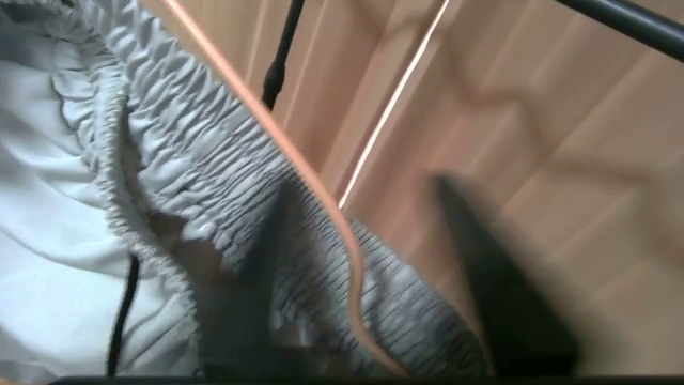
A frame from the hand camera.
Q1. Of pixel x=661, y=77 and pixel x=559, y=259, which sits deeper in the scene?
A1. pixel x=559, y=259

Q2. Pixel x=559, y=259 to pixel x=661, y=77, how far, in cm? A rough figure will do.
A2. About 28 cm apart.

